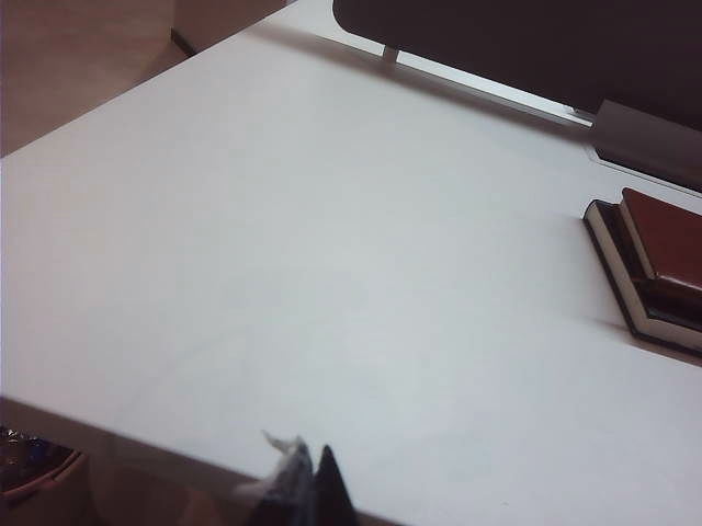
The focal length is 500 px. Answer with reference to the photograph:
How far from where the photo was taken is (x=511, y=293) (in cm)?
36.8

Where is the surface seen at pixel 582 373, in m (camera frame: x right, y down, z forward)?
(0.142, 0.070, 0.320)

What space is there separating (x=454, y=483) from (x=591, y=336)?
0.571ft

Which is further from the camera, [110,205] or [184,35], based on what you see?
[184,35]

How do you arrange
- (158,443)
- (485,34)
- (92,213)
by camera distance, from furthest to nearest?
(485,34) → (92,213) → (158,443)

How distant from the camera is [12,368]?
22.3 cm

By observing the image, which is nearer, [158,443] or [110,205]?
[158,443]

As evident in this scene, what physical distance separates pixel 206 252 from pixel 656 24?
66.0 cm

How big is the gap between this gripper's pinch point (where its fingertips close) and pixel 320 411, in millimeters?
156

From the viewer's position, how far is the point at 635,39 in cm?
66.3

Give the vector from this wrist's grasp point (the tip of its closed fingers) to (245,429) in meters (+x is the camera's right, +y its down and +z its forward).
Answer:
(-0.044, 0.038, 0.135)

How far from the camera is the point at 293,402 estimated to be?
0.247 metres

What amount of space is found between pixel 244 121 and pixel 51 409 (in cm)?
32.8

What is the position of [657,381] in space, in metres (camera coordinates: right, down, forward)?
(0.197, 0.078, 0.332)

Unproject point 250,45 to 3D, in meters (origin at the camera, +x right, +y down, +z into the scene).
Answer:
(-0.143, -0.285, 0.650)

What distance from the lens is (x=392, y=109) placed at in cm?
60.4

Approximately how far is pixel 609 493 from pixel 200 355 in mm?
220

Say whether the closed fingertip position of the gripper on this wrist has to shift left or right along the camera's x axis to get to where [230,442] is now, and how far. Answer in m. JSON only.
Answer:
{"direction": "left", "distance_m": 0.049}

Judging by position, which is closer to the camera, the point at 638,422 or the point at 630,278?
the point at 638,422

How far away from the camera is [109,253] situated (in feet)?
0.963

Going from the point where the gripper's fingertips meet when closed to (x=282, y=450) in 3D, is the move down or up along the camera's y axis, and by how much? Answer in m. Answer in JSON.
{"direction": "down", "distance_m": 0.047}

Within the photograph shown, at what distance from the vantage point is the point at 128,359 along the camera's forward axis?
24.2cm

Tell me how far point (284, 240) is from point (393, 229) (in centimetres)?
9.3

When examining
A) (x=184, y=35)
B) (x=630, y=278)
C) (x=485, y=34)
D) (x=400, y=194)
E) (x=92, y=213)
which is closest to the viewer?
(x=92, y=213)

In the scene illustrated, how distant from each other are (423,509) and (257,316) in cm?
13.4

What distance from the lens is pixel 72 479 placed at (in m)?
0.685

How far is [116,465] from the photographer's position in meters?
0.218
